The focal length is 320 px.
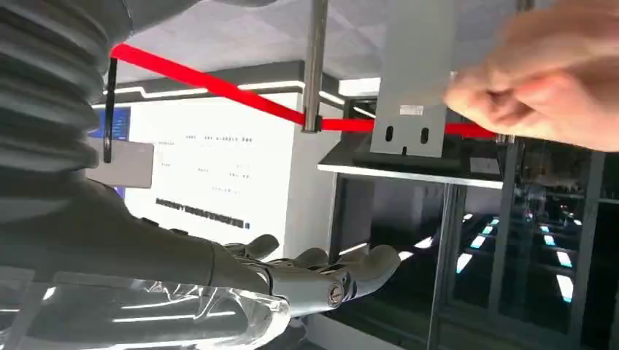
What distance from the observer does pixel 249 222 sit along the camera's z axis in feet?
10.913

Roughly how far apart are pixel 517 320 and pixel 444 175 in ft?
9.527

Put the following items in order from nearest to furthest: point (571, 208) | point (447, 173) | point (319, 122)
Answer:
point (447, 173)
point (319, 122)
point (571, 208)

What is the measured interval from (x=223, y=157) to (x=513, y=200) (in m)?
3.008

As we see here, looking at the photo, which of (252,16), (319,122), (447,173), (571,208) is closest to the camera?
(447,173)

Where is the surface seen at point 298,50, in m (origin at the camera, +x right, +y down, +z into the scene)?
(-0.105, -1.126, 2.788)

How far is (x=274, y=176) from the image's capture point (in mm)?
3240

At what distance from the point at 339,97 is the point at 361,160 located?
9.264ft

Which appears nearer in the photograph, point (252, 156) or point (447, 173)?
point (447, 173)

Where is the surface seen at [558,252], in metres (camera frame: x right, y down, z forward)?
(2.240, 0.679, 2.821)

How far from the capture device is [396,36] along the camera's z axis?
0.952 metres

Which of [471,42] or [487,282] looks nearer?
[471,42]

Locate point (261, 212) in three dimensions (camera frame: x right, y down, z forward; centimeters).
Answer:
(-49.9, 36.1, 326.7)

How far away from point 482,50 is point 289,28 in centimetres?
155.6

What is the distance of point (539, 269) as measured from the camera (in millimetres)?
2867

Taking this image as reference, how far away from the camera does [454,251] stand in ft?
10.502

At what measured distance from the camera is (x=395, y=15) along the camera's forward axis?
963mm

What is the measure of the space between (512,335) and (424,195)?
1488 mm

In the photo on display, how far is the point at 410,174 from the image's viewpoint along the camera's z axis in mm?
867

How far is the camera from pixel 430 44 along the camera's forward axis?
905 millimetres

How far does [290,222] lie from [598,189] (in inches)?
109.58

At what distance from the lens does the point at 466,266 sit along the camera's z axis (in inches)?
123.89
